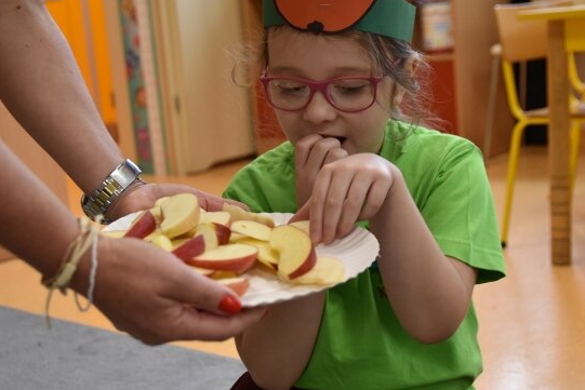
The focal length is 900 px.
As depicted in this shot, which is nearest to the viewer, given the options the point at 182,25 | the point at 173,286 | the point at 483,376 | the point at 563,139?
the point at 173,286

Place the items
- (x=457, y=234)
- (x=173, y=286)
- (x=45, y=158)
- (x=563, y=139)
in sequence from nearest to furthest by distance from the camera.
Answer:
(x=173, y=286) < (x=457, y=234) < (x=563, y=139) < (x=45, y=158)

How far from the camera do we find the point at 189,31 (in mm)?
4176

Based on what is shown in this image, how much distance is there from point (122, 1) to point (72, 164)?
3406 millimetres

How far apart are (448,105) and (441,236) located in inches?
120

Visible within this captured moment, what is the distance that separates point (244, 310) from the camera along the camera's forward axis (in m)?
0.77

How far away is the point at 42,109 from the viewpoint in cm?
101

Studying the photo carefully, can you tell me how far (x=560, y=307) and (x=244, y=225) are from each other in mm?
1403

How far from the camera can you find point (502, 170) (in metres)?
3.78

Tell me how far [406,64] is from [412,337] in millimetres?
328

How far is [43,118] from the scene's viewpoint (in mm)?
1008

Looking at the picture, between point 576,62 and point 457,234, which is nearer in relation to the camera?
point 457,234

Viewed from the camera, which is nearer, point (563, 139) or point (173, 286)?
point (173, 286)

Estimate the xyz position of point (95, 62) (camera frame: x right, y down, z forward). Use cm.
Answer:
(-127, -86, 574)

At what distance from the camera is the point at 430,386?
3.45 feet

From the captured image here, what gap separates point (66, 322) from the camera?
87.5 inches

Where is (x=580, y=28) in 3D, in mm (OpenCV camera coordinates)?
(731, -424, 2323)

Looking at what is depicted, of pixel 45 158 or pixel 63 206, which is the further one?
pixel 45 158

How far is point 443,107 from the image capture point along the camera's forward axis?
3.88m

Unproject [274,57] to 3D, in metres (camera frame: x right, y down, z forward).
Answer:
(-0.02, -0.17, 1.09)

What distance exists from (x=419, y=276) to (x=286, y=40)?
1.08 feet

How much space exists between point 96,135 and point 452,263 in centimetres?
43

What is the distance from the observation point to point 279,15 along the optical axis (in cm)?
107
